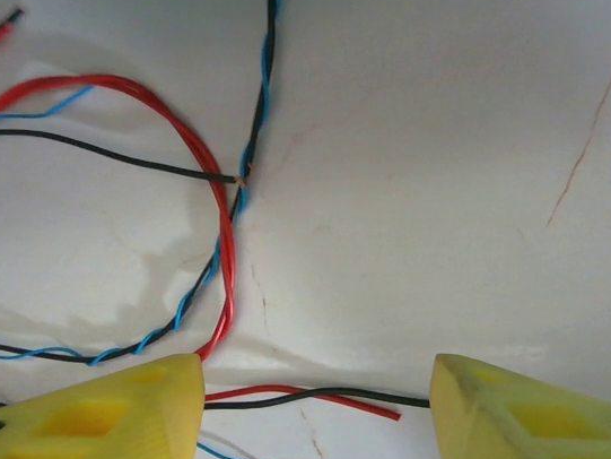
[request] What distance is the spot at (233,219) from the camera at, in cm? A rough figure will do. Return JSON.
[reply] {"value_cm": 20}
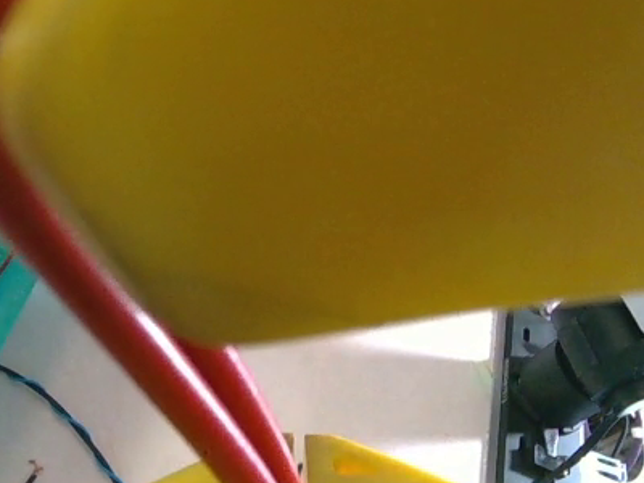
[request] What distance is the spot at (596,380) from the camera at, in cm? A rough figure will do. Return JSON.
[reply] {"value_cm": 46}
